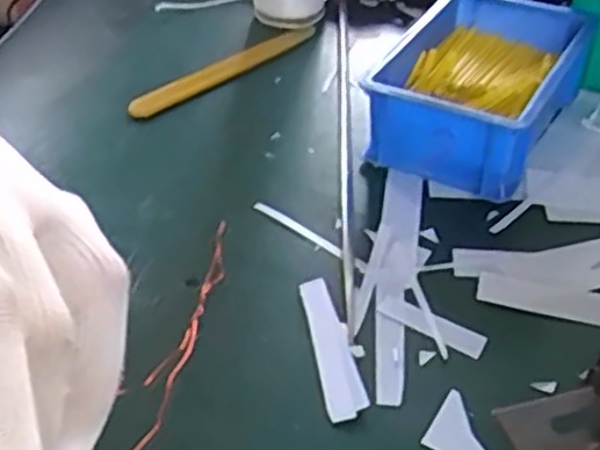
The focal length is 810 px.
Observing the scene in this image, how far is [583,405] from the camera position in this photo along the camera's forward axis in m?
0.313

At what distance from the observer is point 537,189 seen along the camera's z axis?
47.0 centimetres

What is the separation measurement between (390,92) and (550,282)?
0.443ft

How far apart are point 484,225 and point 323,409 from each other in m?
0.155

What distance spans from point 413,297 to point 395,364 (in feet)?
0.146

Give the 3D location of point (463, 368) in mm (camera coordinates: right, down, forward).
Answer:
(74, 65, 368)

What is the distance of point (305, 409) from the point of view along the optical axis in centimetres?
34.8

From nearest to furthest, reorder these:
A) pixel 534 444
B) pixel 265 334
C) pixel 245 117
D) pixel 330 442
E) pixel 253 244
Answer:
pixel 534 444 < pixel 330 442 < pixel 265 334 < pixel 253 244 < pixel 245 117

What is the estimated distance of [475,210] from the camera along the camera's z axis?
456mm

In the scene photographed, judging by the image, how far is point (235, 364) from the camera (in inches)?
14.73

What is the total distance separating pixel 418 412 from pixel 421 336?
4.2cm

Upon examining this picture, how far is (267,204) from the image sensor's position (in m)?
0.459

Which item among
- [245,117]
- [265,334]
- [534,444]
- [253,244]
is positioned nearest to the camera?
[534,444]

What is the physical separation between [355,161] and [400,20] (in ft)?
0.650

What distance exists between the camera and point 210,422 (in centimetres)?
34.8

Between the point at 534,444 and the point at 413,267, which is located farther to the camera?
the point at 413,267

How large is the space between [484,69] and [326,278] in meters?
0.196

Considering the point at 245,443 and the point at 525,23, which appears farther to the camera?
the point at 525,23

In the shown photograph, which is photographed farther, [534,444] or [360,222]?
[360,222]

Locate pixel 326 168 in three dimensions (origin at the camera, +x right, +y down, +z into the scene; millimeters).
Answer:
(16, -34, 490)

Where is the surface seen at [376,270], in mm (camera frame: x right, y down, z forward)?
(38, 23, 411)

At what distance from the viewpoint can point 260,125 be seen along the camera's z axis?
1.694 ft

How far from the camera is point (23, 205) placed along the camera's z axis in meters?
0.181
